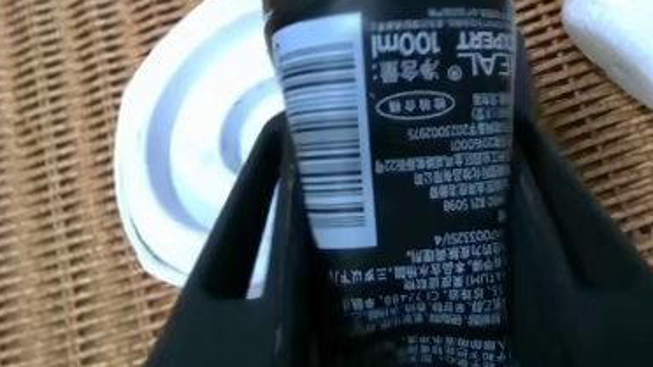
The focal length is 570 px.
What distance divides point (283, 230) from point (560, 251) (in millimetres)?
43

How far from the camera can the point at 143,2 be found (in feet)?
0.765

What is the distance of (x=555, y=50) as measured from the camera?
0.650 feet

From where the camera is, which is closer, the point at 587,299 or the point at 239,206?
the point at 587,299

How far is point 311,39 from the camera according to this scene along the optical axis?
0.293 feet

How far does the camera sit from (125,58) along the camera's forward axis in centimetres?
23.1

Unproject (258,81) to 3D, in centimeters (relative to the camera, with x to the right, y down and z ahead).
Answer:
(-2.1, -3.3, 17.9)

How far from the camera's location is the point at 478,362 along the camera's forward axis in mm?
92

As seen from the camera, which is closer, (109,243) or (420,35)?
(420,35)

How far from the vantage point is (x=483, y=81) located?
8.9 centimetres

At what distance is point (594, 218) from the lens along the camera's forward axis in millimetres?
87

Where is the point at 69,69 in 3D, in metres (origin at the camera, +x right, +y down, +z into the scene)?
(-0.106, -0.047, 0.235)

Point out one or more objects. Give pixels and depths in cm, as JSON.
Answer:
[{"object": "white roll", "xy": [192, 150], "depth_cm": 17.7}, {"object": "black tube", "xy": [394, 88], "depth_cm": 8.7}]

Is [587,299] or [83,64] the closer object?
[587,299]

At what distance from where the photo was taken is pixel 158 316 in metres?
0.212

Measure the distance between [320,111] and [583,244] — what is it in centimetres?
4.5

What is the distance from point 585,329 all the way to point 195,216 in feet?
0.386

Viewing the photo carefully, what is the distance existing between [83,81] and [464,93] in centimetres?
19.1
